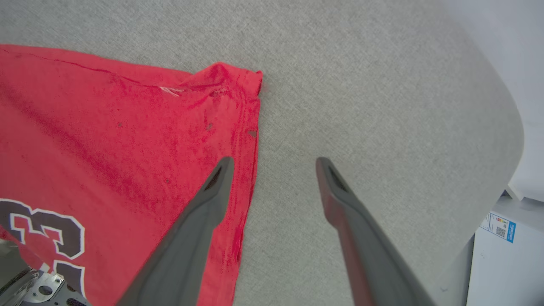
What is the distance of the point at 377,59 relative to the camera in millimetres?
209

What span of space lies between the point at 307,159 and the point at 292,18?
13.1 cm

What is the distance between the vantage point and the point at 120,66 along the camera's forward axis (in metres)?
0.167

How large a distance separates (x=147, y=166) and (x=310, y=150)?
0.150 m

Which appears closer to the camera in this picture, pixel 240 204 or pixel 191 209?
pixel 191 209

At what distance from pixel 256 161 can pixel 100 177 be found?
0.136 metres

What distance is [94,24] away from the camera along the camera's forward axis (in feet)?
0.528

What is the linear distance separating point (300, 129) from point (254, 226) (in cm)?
10.8

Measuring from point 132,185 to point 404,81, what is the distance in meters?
0.287

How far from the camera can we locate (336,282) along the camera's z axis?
9.48 inches

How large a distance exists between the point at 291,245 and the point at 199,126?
155mm

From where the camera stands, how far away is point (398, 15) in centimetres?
21.1

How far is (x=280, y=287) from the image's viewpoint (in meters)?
0.230

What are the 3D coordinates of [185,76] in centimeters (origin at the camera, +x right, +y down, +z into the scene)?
(-7.1, -6.2, 17.4)

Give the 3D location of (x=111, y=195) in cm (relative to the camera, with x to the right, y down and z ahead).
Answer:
(-13.8, 4.0, 17.8)

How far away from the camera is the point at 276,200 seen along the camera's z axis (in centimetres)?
20.8

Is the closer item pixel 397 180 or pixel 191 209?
pixel 191 209

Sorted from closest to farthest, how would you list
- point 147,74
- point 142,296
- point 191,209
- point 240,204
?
point 142,296
point 191,209
point 147,74
point 240,204

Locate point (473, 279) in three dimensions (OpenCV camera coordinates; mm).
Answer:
(798, 513, 764)

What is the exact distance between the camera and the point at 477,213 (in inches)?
10.87

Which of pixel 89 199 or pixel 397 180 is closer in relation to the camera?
pixel 89 199

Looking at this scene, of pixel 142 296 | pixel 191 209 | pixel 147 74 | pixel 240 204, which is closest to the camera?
pixel 142 296

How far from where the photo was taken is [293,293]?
0.769 ft
